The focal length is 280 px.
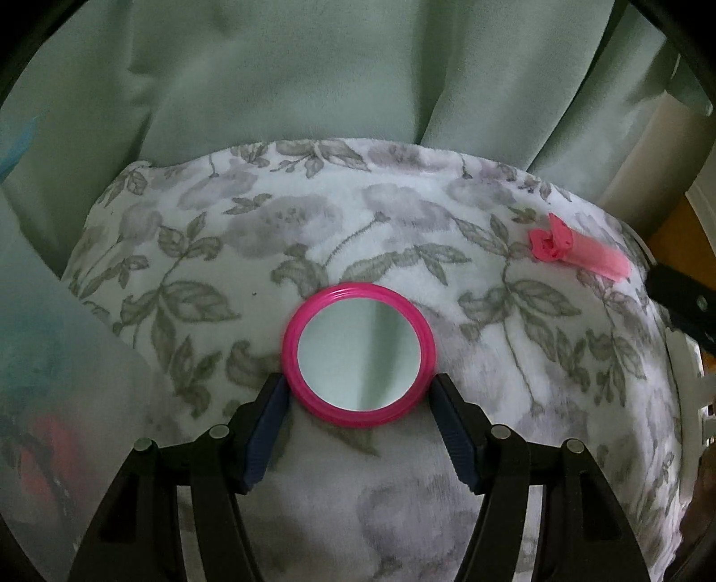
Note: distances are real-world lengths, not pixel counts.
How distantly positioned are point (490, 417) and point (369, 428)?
0.190 ft

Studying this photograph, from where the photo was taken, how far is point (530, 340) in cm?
13.3

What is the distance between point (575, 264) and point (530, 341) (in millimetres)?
94

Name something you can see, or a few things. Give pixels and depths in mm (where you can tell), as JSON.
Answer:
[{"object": "translucent container", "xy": [49, 358]}, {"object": "round pink-rimmed mirror", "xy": [359, 353]}, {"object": "pale green curtain", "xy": [291, 72]}, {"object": "floral cloth", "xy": [313, 233], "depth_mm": 164}]

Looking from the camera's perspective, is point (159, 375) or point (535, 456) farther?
point (159, 375)

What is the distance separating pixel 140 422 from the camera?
10.1cm

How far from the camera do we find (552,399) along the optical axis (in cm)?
11.5

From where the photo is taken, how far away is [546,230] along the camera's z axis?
0.593 ft

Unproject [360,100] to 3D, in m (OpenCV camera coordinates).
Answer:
(0.004, -0.163, 0.172)

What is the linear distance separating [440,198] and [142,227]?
238 mm

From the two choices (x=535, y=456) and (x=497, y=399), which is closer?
(x=535, y=456)

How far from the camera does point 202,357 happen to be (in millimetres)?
122

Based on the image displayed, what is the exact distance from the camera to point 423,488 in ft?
0.318

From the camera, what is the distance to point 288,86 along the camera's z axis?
156mm

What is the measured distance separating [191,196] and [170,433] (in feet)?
0.589

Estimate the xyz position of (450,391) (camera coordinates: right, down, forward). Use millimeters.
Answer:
(37, 33, 101)

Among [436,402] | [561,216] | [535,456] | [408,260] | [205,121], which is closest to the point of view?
[535,456]

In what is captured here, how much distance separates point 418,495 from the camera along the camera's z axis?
3.75 inches
